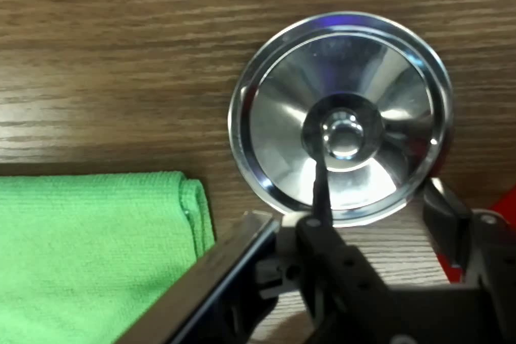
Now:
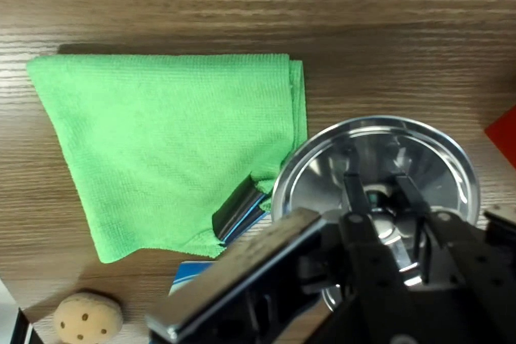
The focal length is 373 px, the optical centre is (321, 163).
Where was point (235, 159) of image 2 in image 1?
[125, 298]
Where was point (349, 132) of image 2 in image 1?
hidden
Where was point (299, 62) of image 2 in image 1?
[195, 182]
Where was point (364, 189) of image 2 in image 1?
moved
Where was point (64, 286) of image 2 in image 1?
out of view
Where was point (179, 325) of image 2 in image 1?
on the gripper
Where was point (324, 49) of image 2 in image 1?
[229, 163]
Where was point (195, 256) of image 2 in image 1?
out of view
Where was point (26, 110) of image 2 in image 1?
out of view
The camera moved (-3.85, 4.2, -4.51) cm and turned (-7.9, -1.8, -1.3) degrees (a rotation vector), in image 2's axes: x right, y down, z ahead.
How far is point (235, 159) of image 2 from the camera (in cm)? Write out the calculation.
Match in image 1: (125, 298)
Lens distortion: small
With the camera's turn undone = (125, 298) rotated by (7.9, 1.8, 1.3) degrees = (144, 237)
Shift in x = 144 − 235 = -91 px
Pixels from centre = 144 − 321 = -177 px
Depth = (focal length × move right − pixels from centre × move ahead) ÷ shift = (373 × (-3.85) − (-177) × (-4.51)) ÷ (-91) = (-1436.05 − 798.27) ÷ (-91) = -2234.32 ÷ (-91) = 24.6 cm
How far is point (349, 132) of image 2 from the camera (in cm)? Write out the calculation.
Match in image 1: hidden, so can't triangulate
Depth by eye ≈ 17.2 cm
